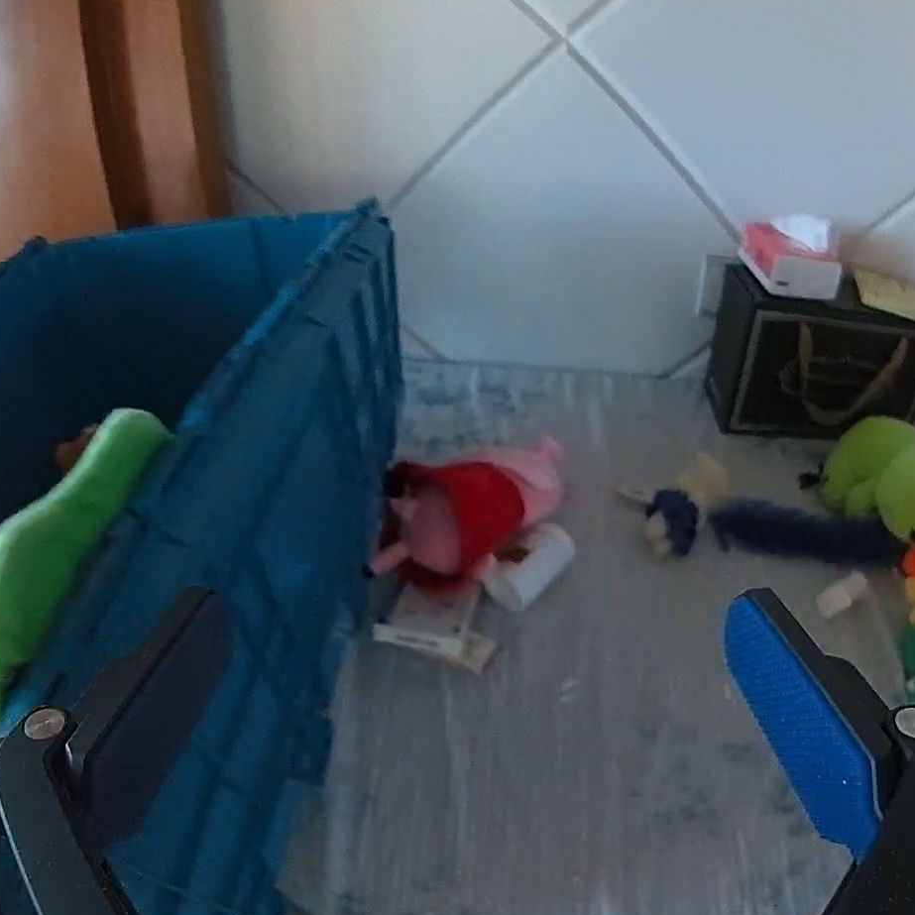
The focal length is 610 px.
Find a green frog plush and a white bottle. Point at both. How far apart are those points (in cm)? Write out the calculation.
Green frog plush: pixel (905, 478), depth ≈ 50.1 cm
White bottle: pixel (533, 572), depth ≈ 53.4 cm
Gap across the image ≈ 38.5 cm
Depth gap = 53.4 − 50.1 = 3.3 cm
Distance = √(gap across the image² + depth gap²) = √(38.5² + 3.3²) = 38.6 cm
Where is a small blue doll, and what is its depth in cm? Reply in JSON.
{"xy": [677, 517], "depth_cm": 58.0}
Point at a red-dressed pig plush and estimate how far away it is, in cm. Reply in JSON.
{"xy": [469, 517], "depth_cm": 51.0}
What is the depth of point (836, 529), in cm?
56.0
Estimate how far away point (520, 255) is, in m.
0.78
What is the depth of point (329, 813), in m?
0.38
